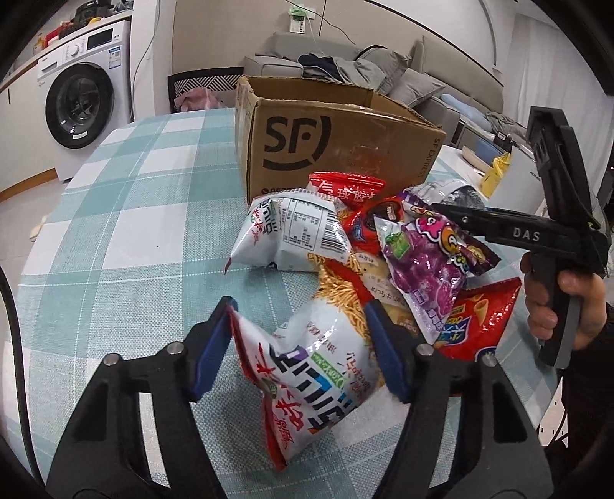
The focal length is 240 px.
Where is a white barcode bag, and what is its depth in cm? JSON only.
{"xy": [291, 238], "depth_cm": 18.1}
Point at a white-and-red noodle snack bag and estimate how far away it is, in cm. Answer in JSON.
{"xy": [315, 368], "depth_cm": 9.2}
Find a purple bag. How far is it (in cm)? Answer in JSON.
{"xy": [422, 265], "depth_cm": 16.3}
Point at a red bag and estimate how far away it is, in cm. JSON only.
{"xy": [480, 315], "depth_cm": 12.9}
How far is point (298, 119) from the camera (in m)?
0.198
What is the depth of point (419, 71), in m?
1.919
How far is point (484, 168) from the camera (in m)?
0.930
